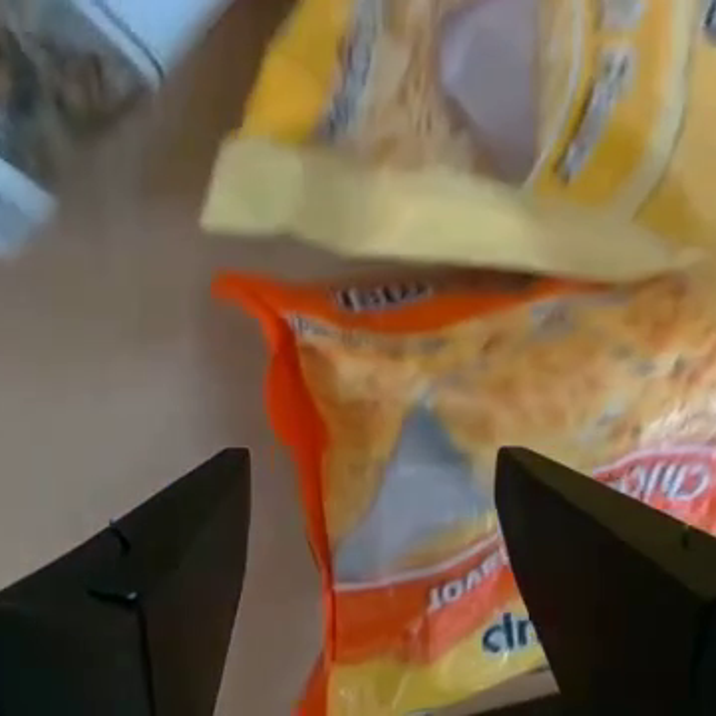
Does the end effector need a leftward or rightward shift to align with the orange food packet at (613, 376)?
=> Right
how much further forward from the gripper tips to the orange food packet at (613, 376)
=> 2.1cm
